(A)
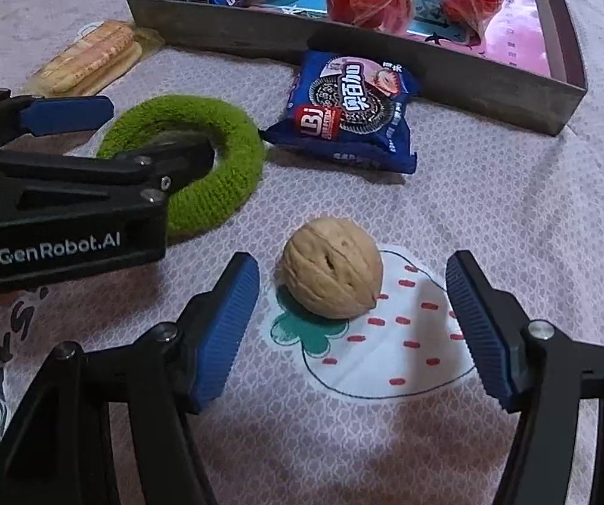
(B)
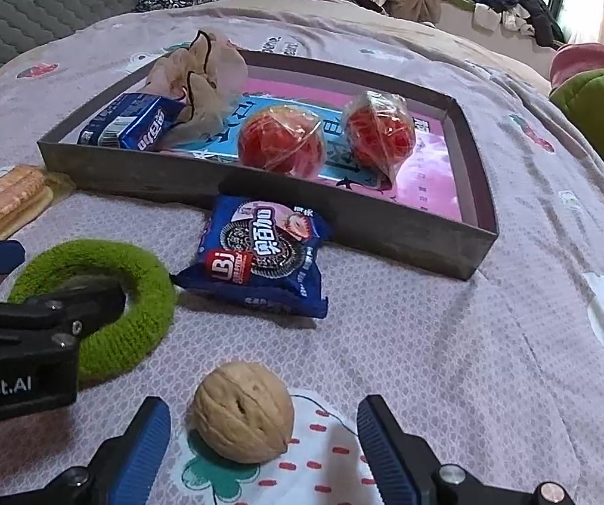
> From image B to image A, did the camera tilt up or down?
down
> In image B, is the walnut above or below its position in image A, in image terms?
below
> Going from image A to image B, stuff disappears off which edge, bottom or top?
bottom
